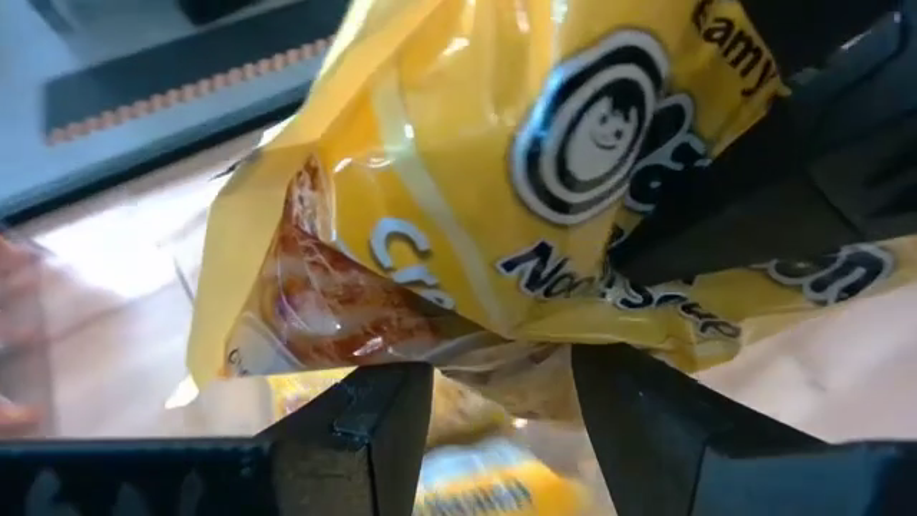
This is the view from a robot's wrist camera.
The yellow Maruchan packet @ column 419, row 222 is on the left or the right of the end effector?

Left!

